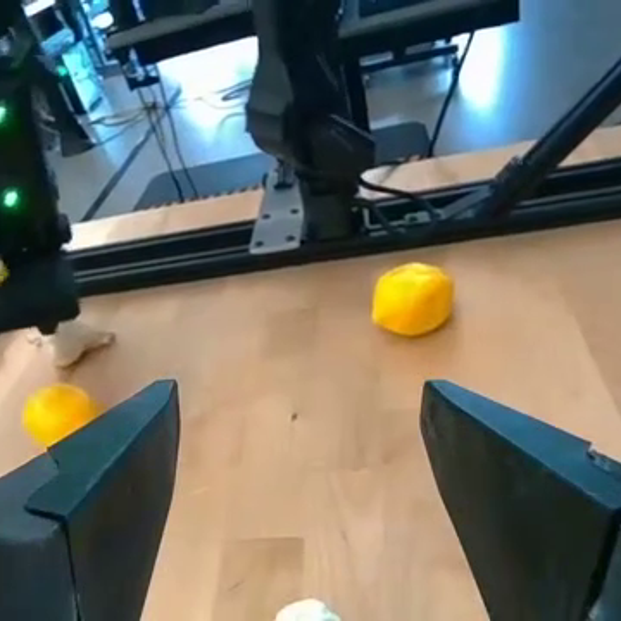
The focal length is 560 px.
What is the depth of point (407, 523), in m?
0.311
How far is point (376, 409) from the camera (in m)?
0.379
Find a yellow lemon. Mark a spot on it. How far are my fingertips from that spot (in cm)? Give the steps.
Where the fingertips would meet: pixel (308, 413), depth ≈ 11.0 cm
Yellow lemon: pixel (414, 290), depth ≈ 40.1 cm
Ahead = object depth − fingertip depth = 40.1 − 11.0 = 29.1 cm
Right of the fingertips ≈ 10.4 cm
Down from the fingertips ≈ -3.7 cm
Total distance = √(ahead² + right² + down²) = √(29.1² + 10.4² + (-3.7)²) = 31.1 cm
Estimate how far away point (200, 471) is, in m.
0.379
